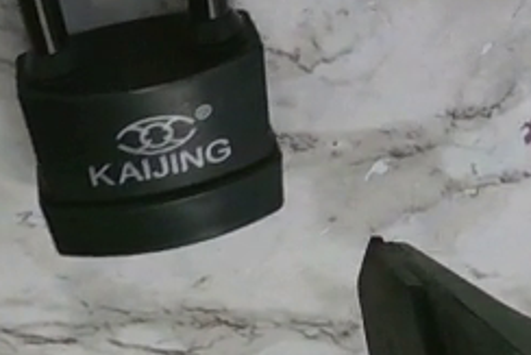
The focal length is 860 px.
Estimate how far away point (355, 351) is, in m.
0.304
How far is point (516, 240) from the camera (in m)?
0.276
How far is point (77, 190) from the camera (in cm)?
19.0
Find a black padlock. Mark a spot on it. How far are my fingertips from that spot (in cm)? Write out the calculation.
Where the fingertips would meet: at (131, 247), depth ≈ 14.9 cm
Black padlock: at (146, 112), depth ≈ 17.6 cm
Ahead = object depth - fingertip depth = 17.6 - 14.9 = 2.7 cm
Right of the fingertips ≈ 0.2 cm
Down from the fingertips ≈ -2.4 cm
Total distance = sqrt(ahead^2 + right^2 + down^2) = sqrt(2.7^2 + 0.2^2 + (-2.4)^2) = 3.6 cm
